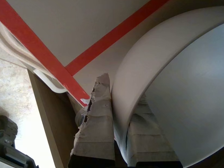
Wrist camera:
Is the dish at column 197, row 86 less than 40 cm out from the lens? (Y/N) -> Y
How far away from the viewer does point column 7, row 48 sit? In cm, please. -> 18.9
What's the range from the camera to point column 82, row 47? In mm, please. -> 120
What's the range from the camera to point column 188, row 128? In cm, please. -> 19.6
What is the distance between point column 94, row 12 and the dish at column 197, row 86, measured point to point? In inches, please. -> 5.4
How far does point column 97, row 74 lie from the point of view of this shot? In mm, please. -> 140
